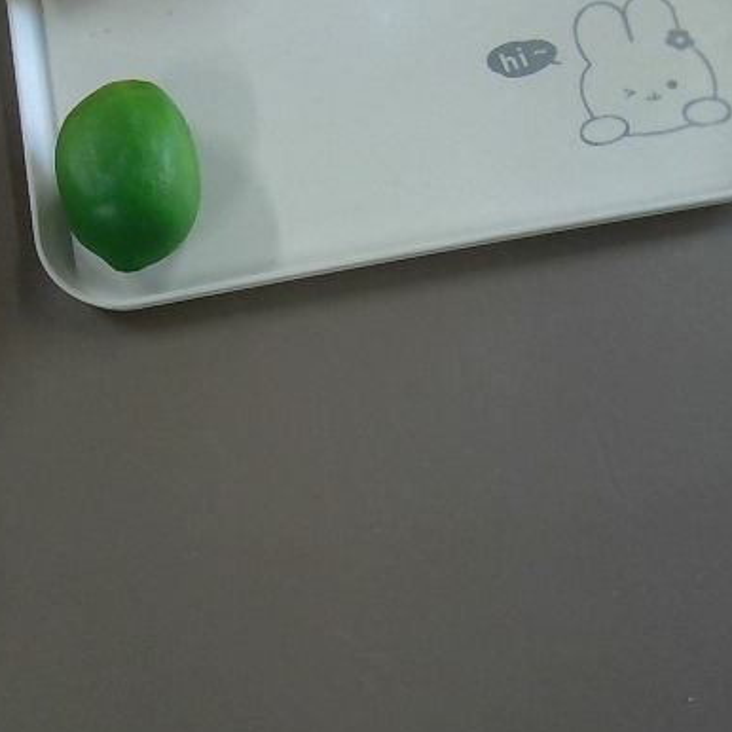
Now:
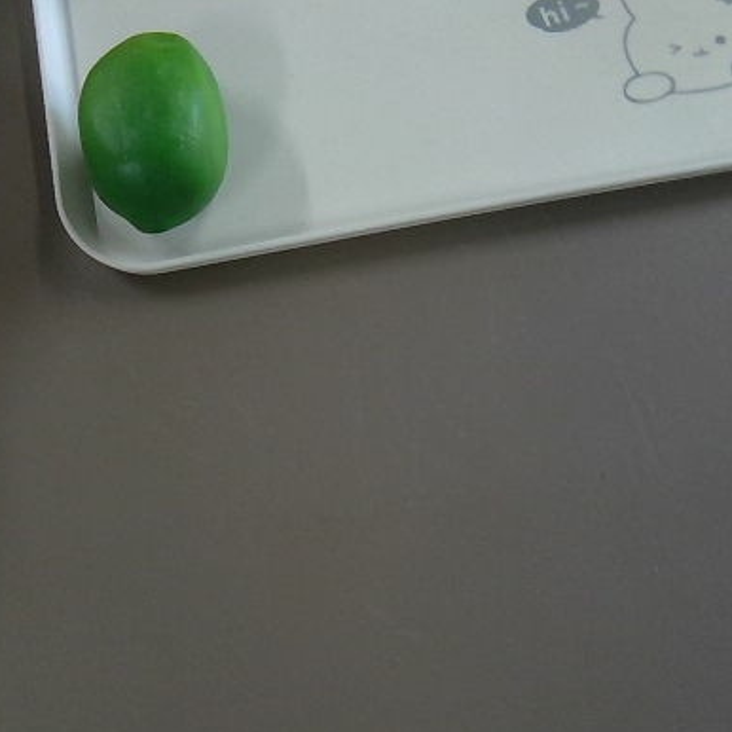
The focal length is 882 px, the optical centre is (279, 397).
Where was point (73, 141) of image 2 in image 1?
[50, 184]
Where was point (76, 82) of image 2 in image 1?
[54, 126]
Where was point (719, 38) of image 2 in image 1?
[671, 83]
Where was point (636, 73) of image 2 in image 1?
[591, 116]
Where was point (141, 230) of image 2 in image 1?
[116, 269]
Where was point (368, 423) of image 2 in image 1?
[336, 454]
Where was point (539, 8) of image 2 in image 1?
[499, 54]
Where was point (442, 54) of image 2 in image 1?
[407, 98]
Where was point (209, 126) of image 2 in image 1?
[181, 170]
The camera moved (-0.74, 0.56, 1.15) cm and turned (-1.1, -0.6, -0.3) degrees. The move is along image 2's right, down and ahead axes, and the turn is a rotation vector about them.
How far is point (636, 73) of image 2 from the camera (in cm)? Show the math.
In image 1: (591, 116)
Lens distortion: small
Without the rotation = (591, 116) rotated by (1.1, 0.6, 0.3) degrees = (605, 98)
Disparity in x = 605 − 636 = -31 px
Pixels from centre = 605 − 279 = 326 px
Depth = (focal length × move right − pixels from centre × move ahead) ÷ disparity = (882 × (-0.74) − 326 × 1.15) ÷ (-31) = (-652.68 − 374.9) ÷ (-31) = -1027.58 ÷ (-31) = 33.1 cm
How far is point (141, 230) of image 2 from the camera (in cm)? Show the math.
In image 1: (116, 269)
Lens distortion: small
Without the rotation = (116, 269) rotated by (1.1, 0.6, 0.3) degrees = (126, 251)
Disparity in y = 251 − 230 = 21 px
Pixels from centre = 251 − 397 = -146 px
Depth = (focal length × move down − pixels from centre × move ahead) ÷ disparity = (882 × 0.56 − (-146) × 1.15) ÷ 21 = (493.92 − (-167.9)) ÷ 21 = 661.82 ÷ 21 = 31.5 cm
